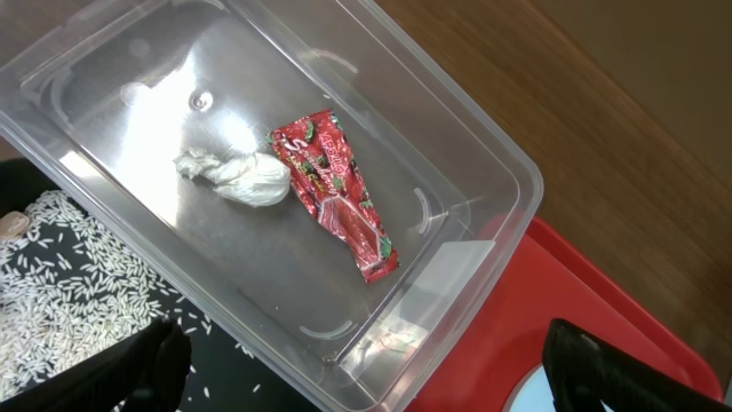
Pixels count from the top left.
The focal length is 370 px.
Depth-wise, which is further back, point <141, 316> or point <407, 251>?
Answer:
Point <407, 251>.
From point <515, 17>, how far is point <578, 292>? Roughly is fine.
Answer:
29 cm.
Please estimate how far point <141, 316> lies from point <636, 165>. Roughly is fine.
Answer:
49 cm.
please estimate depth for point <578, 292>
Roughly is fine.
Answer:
34 cm.
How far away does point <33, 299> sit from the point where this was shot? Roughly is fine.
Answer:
23 cm.
